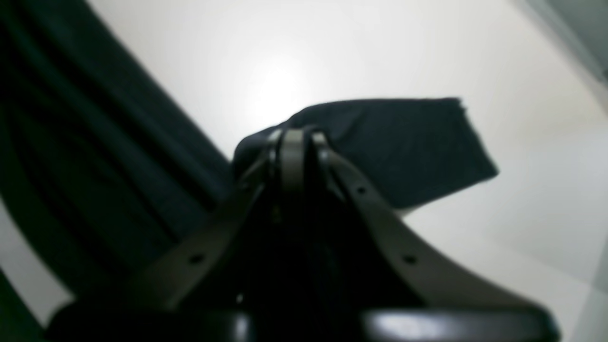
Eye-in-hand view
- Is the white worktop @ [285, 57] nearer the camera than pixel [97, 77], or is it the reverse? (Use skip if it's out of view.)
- It looks like pixel [97, 77] is nearer.
